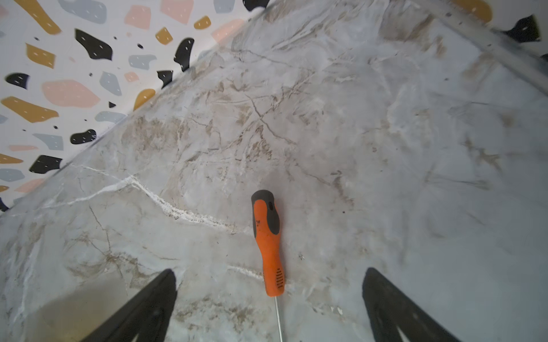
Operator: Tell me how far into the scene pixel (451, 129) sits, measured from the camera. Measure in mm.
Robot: 162
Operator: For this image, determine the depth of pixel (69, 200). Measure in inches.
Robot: 12.6
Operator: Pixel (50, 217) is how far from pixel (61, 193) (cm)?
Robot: 3.8
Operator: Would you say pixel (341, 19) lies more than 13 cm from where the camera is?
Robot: Yes.
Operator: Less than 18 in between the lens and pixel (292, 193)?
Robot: Yes.
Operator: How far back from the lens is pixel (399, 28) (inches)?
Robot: 8.0
